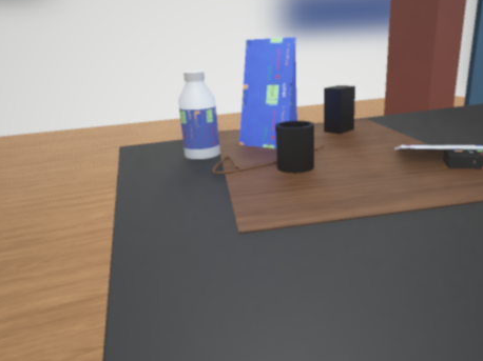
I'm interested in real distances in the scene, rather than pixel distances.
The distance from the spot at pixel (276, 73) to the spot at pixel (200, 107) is 14.0 centimetres.
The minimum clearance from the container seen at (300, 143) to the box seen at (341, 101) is 17.8 centimetres.
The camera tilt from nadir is 70 deg.
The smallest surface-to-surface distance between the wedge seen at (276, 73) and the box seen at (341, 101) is 9.2 centimetres.
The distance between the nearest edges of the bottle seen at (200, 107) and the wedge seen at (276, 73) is 4.6 centimetres.
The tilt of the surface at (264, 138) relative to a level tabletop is 76 deg.
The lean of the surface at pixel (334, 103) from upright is 0 deg.
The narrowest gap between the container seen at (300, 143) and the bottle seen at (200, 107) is 11.4 centimetres.
